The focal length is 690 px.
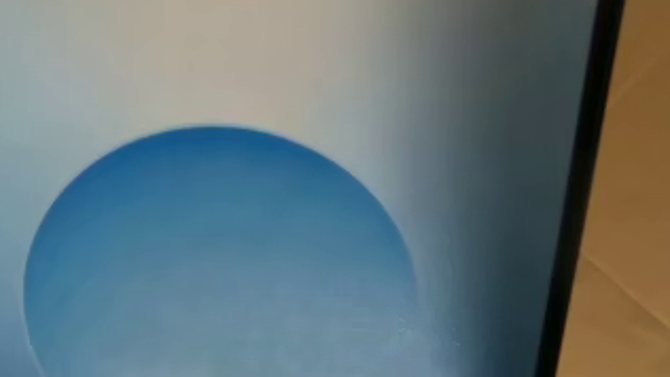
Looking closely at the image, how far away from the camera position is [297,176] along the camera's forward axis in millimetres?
74

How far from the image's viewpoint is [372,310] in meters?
0.079

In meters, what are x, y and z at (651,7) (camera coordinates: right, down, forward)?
(0.323, -0.185, 0.785)

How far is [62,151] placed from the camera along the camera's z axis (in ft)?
0.229

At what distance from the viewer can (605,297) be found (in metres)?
0.814

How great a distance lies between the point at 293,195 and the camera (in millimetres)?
74

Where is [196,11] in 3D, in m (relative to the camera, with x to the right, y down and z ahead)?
(-0.014, -0.017, 0.067)

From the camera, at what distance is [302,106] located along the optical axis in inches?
2.81

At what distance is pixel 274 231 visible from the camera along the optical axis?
75mm

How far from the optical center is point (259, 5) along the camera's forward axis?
6.8cm

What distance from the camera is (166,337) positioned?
0.077 meters
